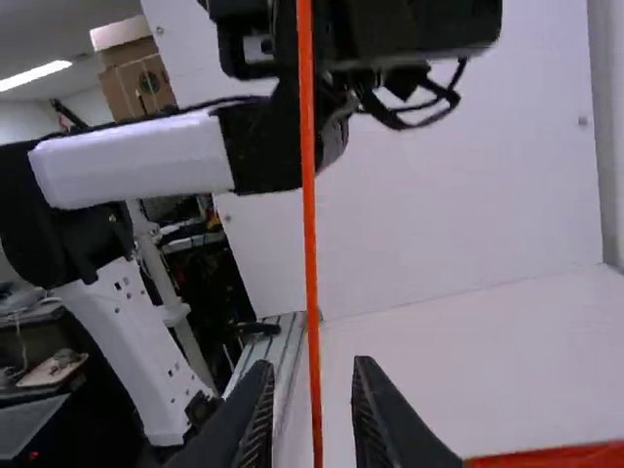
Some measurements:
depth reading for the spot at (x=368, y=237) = 82.8 cm
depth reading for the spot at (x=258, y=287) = 89.6 cm
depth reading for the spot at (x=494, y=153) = 74.6 cm
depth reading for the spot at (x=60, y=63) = 386.0 cm
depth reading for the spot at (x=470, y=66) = 69.9 cm
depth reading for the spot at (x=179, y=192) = 26.9 cm
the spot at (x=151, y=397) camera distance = 37.6 cm
